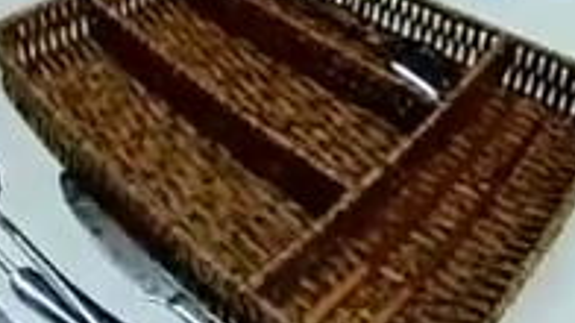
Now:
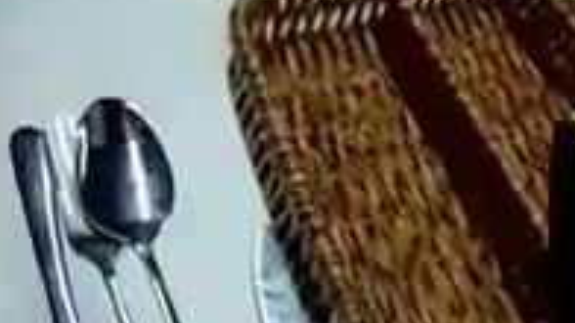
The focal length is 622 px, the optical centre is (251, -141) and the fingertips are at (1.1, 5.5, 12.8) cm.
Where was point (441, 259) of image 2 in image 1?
[183, 154]
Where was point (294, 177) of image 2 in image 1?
[71, 138]
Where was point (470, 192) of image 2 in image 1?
[190, 110]
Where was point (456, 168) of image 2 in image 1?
[175, 100]
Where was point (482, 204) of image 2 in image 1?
[200, 115]
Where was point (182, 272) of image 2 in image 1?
[20, 214]
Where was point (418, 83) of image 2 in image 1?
[134, 59]
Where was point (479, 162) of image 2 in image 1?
[190, 92]
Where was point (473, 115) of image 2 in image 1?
[180, 68]
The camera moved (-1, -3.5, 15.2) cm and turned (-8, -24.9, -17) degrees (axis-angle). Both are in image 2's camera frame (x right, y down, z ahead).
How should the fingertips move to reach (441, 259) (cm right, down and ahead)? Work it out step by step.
Match in image 1: (183, 154)
Lens distortion: too large to triangulate
Depth ≈ 21.6 cm
Right of the camera ≈ 8.1 cm
Down from the camera ≈ 17.1 cm
From the fingertips = (right, down, depth) - fingertips = (8.1, 17.1, 21.6) - (1.1, 5.5, 12.8) = (7.0, 11.6, 8.8) cm
Between the fingers? no
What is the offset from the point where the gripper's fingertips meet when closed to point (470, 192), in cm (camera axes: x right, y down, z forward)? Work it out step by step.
Match in image 1: (190, 110)
Lens distortion: too large to triangulate
Depth ≈ 23.1 cm
Right of the camera ≈ 9.6 cm
Down from the camera ≈ 14.5 cm
From the fingertips = (right, down, depth) - fingertips = (9.6, 14.5, 23.1) - (1.1, 5.5, 12.8) = (8.5, 9.0, 10.3) cm
Between the fingers? no
